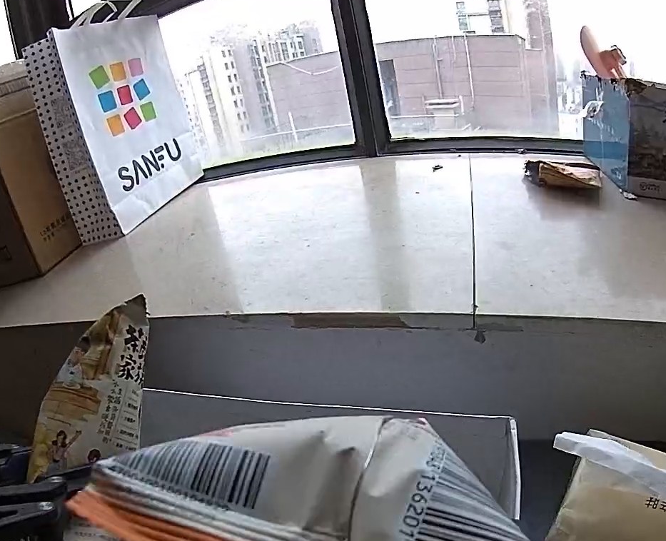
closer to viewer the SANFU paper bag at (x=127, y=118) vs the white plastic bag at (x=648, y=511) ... white plastic bag
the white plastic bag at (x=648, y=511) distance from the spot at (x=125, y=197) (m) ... 0.808
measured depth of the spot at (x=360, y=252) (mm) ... 430
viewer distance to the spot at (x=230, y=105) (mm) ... 893
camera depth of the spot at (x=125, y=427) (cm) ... 19.3
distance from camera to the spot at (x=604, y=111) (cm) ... 53.6
